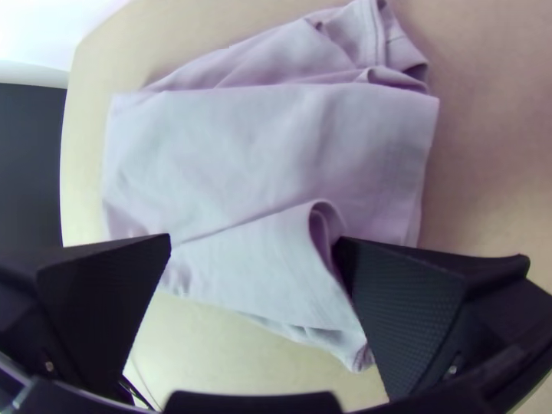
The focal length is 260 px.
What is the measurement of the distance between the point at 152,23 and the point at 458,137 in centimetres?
33.5

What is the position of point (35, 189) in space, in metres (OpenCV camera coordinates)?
(-1.373, -0.047, 1.045)

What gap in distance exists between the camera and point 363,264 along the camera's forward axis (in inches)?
3.44

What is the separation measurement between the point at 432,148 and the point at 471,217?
1.77 inches

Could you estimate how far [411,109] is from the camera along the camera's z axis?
9.0cm

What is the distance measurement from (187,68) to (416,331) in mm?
213

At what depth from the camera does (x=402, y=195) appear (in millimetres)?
102

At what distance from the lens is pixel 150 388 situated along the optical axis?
14.38 inches

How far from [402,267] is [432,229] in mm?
81

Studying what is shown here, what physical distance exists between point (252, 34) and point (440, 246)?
0.195 metres

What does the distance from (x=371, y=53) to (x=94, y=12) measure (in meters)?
0.519

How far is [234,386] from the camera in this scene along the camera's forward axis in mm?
232

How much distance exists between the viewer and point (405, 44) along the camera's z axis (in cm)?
10.8

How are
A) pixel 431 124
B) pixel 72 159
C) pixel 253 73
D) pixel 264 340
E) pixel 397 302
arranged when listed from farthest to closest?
1. pixel 72 159
2. pixel 264 340
3. pixel 253 73
4. pixel 431 124
5. pixel 397 302

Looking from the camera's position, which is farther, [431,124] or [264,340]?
[264,340]

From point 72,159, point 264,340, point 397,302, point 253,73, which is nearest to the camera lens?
point 397,302

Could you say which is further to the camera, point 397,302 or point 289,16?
point 289,16

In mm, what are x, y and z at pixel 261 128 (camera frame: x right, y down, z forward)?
(-7, -36, 119)

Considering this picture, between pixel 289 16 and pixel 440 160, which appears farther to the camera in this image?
pixel 289 16

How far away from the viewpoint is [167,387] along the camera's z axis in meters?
0.322

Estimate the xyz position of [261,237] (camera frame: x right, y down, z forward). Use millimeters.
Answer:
(-6, 13, 117)

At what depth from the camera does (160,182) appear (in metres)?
0.162

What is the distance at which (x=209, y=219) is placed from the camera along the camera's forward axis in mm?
144
